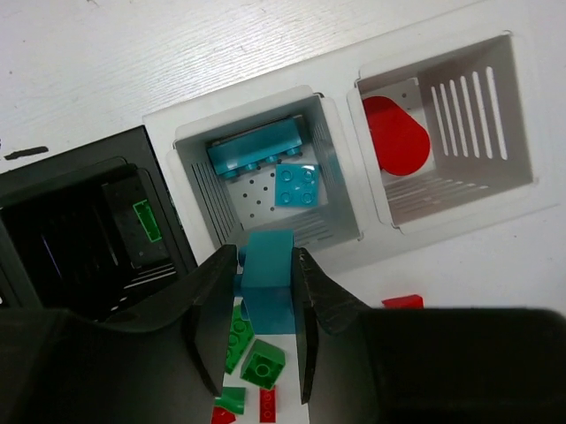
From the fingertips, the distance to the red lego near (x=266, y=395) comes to 9.6 inches.
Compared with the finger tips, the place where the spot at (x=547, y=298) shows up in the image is lower.
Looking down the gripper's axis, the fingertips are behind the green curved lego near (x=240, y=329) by 1.6 inches.
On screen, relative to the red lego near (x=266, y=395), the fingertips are higher.
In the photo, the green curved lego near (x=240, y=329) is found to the left of the gripper.
